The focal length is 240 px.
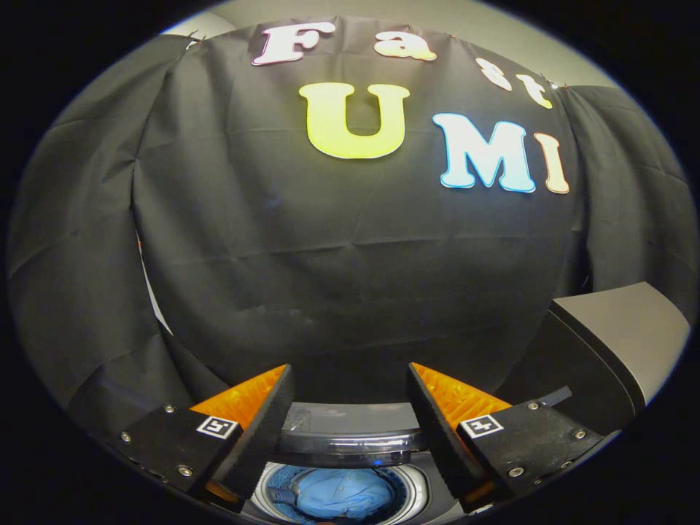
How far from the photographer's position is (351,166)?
60.5 cm

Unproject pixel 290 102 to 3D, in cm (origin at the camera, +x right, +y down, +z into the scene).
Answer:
(-16.9, -51.8, 50.8)

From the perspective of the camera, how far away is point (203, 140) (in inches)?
17.80

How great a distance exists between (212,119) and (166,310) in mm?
611

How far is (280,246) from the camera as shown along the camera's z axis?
61.5 cm

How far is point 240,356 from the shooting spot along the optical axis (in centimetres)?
63.7

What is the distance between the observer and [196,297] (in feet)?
1.811

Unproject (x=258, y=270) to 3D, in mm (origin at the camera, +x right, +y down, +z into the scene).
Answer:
(-247, 24, 611)

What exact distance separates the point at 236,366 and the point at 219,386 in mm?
119

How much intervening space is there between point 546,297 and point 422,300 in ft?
1.949

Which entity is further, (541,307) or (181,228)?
(541,307)

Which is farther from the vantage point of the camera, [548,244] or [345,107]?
[548,244]

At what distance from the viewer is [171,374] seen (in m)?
0.470

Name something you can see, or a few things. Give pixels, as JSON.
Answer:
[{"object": "lid", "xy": [350, 445]}]

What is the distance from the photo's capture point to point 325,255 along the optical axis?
654mm

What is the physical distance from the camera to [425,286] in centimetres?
71.1

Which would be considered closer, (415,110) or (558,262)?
(415,110)

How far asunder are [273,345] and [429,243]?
591 mm
